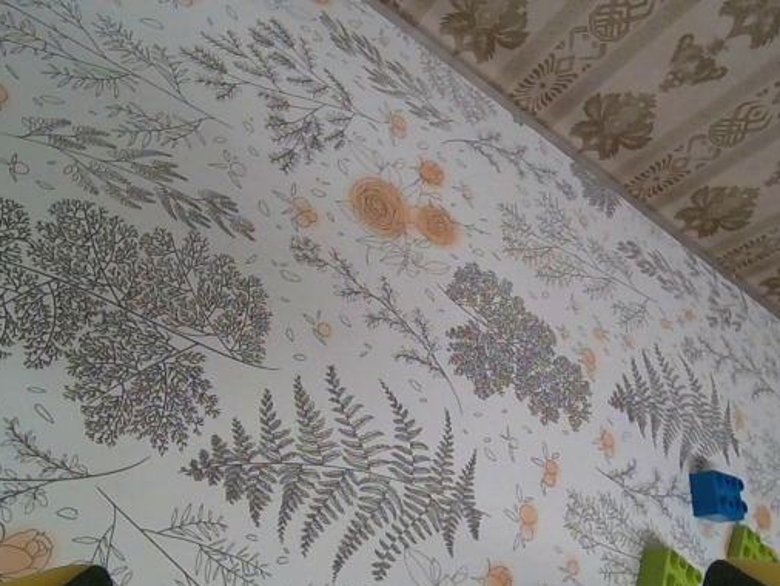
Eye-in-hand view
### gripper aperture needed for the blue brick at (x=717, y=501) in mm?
33

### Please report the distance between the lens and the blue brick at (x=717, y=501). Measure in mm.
418

